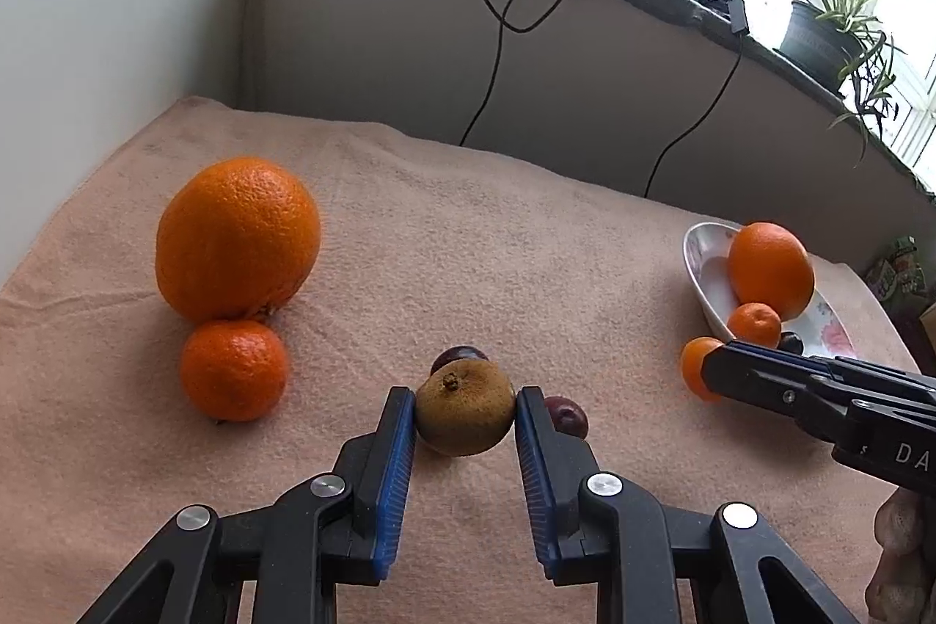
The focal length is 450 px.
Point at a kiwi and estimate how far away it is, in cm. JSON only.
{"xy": [464, 410], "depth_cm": 10.8}
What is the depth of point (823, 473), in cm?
19.4
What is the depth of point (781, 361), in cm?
13.6
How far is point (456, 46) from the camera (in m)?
0.412
